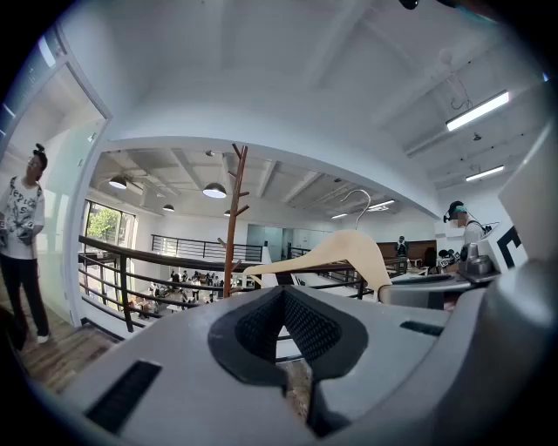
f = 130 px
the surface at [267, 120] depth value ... 1.35m
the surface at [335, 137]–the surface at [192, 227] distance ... 6.80m
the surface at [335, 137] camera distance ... 1.60m
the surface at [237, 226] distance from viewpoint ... 6.47m
